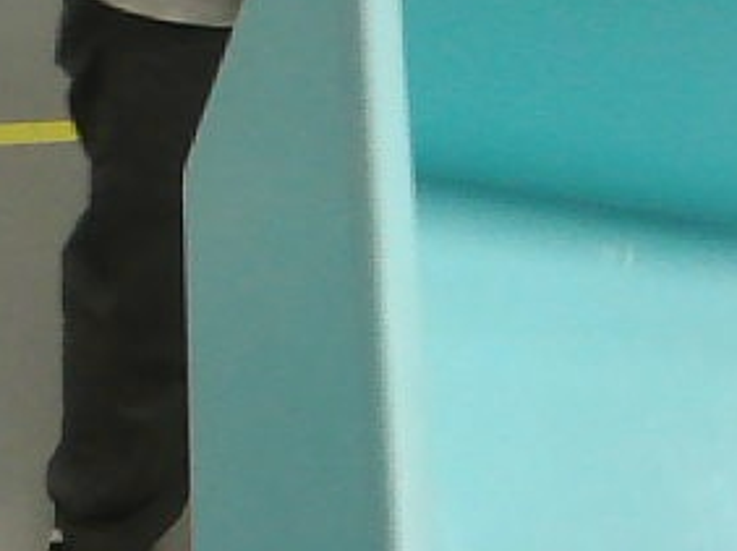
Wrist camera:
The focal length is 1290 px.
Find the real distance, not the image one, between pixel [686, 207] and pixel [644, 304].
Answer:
Approximately 0.029 m
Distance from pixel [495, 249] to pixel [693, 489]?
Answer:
Approximately 0.062 m
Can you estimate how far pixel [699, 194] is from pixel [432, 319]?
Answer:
Approximately 0.069 m
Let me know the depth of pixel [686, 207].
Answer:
Approximately 0.281 m
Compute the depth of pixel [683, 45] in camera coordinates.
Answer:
Approximately 0.259 m
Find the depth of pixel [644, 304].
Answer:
Approximately 0.265 m
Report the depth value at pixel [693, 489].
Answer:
Approximately 0.245 m
